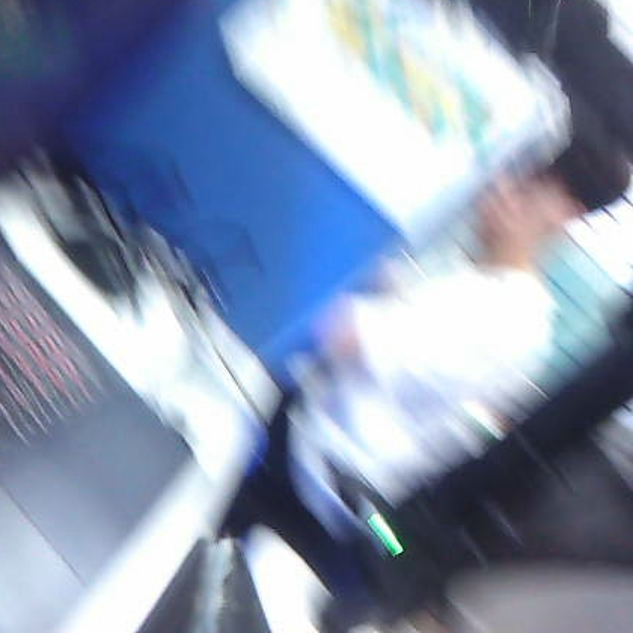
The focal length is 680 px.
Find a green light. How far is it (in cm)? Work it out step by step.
Pixel: (377, 520)
Edge pixels: (372, 516), (398, 553)
Size in pixels = sqrt((398 - 372)^2 + (553 - 516)^2) = 45 px
Physical size: about 3.2 cm
Depth = focal length * physical size / size in pixels = 680 * 3.2 / 45 = 48.4 cm
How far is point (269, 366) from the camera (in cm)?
82.4
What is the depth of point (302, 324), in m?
0.81
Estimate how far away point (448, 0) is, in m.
0.42
